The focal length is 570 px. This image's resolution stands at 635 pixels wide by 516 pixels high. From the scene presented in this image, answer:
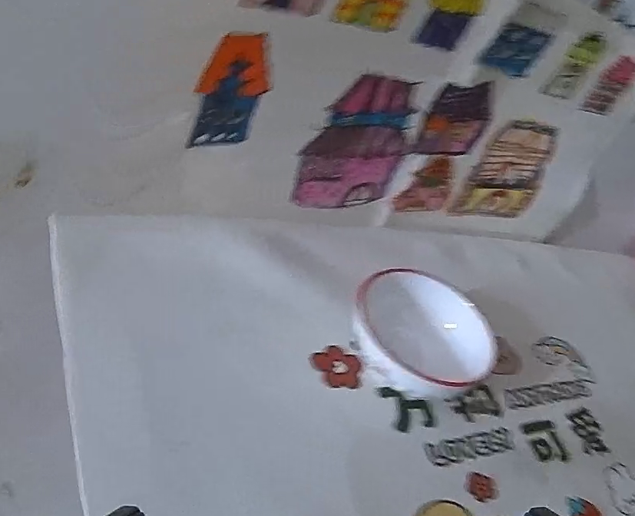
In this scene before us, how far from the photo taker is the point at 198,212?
386 millimetres

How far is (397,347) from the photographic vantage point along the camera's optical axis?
34.9 centimetres

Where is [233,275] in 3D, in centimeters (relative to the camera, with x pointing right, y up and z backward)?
(-5.2, -1.0, -35.5)

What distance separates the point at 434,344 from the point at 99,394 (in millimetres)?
203

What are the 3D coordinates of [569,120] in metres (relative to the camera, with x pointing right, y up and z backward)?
(0.208, 0.124, -0.443)

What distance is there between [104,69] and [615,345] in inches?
17.81

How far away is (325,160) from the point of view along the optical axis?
39.9cm

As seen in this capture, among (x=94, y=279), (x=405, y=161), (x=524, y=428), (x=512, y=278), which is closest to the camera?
(x=94, y=279)

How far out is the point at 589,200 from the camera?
529 mm

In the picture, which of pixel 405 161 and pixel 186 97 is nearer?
pixel 186 97

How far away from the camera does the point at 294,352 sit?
32.7cm

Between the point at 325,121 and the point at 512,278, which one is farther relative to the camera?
the point at 512,278

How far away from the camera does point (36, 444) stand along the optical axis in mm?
510

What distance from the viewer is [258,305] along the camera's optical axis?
34.3 centimetres

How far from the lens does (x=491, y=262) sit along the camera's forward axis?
477 millimetres

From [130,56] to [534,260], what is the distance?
0.386 meters

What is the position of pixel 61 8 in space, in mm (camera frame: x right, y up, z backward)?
(-132, 138, -261)

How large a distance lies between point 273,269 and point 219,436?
0.131 meters

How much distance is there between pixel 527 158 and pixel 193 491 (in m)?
0.374

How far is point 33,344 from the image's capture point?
0.417m

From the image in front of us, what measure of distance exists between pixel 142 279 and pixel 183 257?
0.033m

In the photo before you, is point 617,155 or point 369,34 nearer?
point 369,34

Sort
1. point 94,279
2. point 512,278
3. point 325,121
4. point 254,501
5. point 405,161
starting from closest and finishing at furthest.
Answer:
point 254,501 → point 94,279 → point 325,121 → point 405,161 → point 512,278
